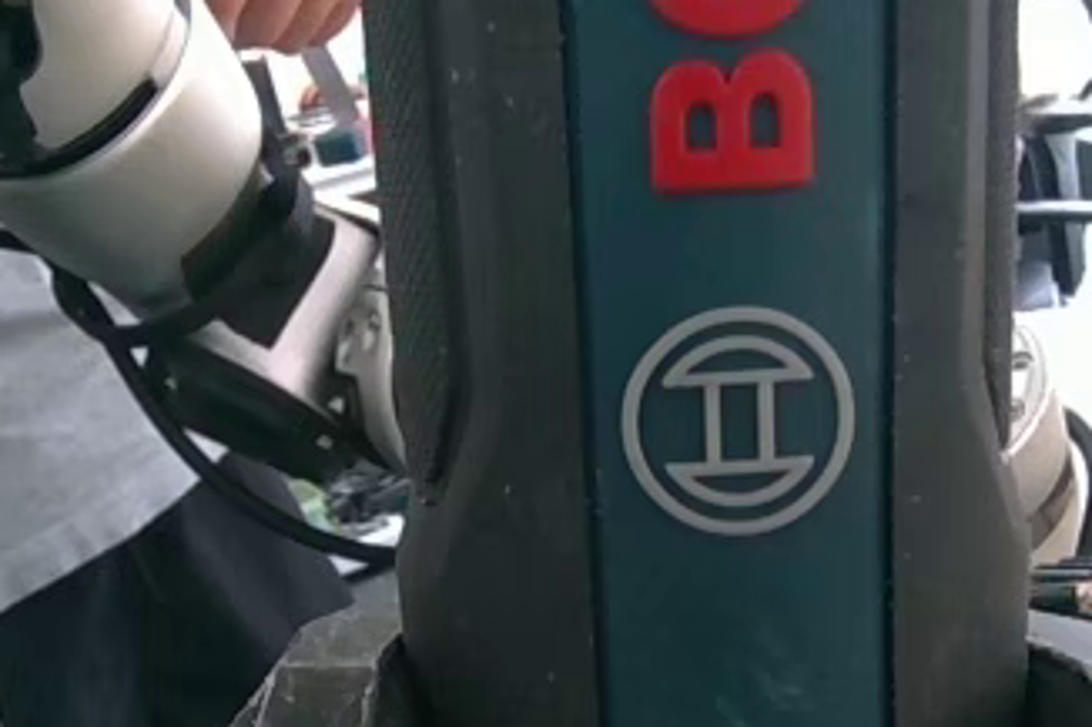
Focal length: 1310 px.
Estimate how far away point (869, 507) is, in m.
0.067
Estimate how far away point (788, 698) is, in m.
0.069
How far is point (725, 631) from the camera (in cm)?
6.8
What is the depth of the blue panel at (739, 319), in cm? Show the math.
Physical size: about 1.5 cm
Opposite edges: (582, 320), (884, 319)
Size in pixels = sqrt((884 - 582)^2 + (320 - 319)^2) = 302 px
Distance = focal length * physical size / size in pixels = 1310 * 1.5 / 302 = 6.5 cm
